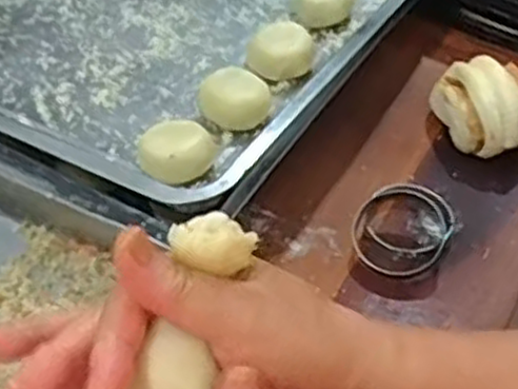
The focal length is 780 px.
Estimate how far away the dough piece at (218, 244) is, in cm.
30.4
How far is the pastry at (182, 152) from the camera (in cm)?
57.2
